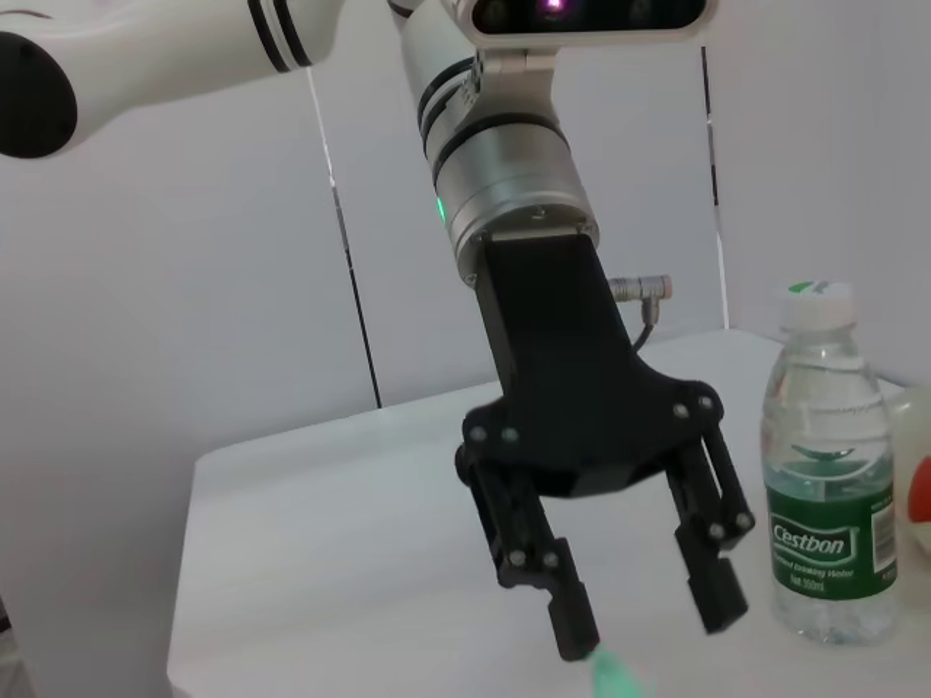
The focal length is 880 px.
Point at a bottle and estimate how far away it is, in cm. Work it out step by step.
Location: (829, 509)
Edge pixels: (822, 280), (833, 642)
Size in pixels = √((833 − 822)² + (642 − 280)²) = 362 px
Actual size ≈ 17.8 cm
Depth = focal length × actual size ÷ size in pixels = 880 × 17.8 ÷ 362 = 43.3 cm
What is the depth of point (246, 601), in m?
0.584
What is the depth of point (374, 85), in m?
0.862
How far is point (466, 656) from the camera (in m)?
0.483
